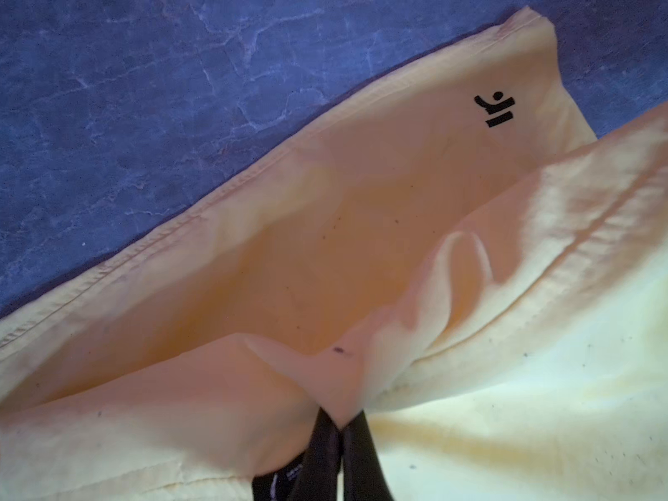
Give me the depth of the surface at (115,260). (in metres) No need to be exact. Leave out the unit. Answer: 0.22
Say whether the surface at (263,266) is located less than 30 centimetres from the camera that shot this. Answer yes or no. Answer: Yes.
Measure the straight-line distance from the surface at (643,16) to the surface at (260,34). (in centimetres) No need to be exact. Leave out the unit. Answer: 32
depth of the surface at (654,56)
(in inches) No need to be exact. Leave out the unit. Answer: 9
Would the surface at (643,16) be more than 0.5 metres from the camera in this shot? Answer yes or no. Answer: No.
